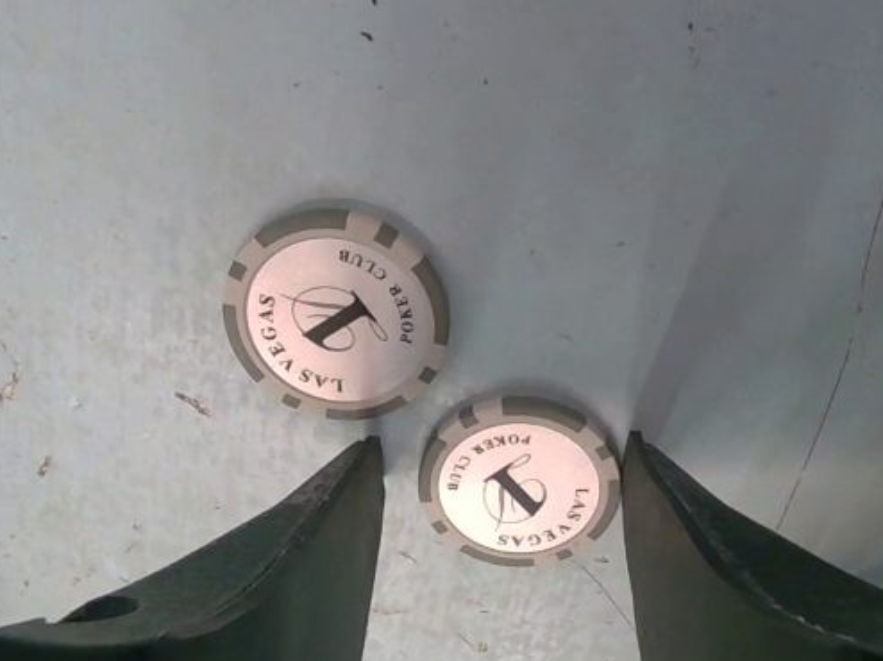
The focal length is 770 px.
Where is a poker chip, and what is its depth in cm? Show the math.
Pixel: (336, 306)
Endpoints: (224, 314), (447, 314)
Apparent size = 447 − 224 = 223 px
True size ≈ 4.0 cm
Depth = focal length × true size / apparent size = 770 × 4.0 / 223 = 13.8 cm
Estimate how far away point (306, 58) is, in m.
0.118
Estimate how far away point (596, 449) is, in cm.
14.7
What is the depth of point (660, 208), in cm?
12.8
